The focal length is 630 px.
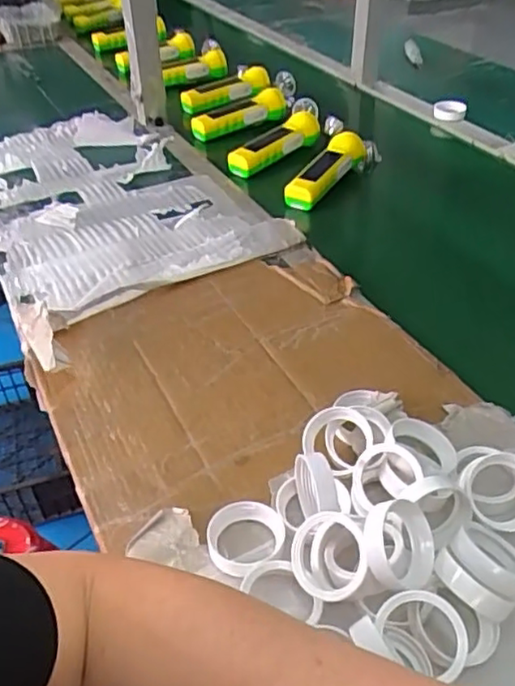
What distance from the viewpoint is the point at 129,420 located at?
52.5cm

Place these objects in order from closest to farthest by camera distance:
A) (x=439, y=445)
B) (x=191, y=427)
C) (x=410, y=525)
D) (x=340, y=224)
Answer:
(x=410, y=525) → (x=439, y=445) → (x=191, y=427) → (x=340, y=224)

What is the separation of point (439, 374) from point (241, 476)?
0.202 metres

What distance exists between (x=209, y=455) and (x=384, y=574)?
0.589 feet

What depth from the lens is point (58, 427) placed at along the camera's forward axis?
1.697 ft

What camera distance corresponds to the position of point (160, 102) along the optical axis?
31.10 inches

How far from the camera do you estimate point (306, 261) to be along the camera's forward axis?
2.236 feet

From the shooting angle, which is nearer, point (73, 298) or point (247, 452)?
point (247, 452)

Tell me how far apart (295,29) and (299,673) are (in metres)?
0.938

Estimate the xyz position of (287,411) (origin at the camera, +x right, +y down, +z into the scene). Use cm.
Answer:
(2.6, 5.8, 53.0)

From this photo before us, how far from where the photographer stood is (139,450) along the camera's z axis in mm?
501

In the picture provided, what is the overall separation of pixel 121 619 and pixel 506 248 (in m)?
0.708

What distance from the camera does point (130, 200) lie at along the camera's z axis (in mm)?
746

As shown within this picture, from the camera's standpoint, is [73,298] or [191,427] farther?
[73,298]

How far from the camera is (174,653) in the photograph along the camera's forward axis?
0.879 ft

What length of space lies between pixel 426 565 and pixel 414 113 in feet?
2.377

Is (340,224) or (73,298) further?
(340,224)

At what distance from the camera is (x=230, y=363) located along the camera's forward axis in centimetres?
57.5

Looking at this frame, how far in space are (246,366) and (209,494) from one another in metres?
0.140

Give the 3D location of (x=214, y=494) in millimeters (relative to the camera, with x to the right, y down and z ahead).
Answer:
(-32, 114, 474)

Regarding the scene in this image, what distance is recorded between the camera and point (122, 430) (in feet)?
1.692

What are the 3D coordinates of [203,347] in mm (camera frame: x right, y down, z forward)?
(-50, 4, 585)

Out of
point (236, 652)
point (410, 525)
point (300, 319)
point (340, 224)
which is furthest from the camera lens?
point (340, 224)
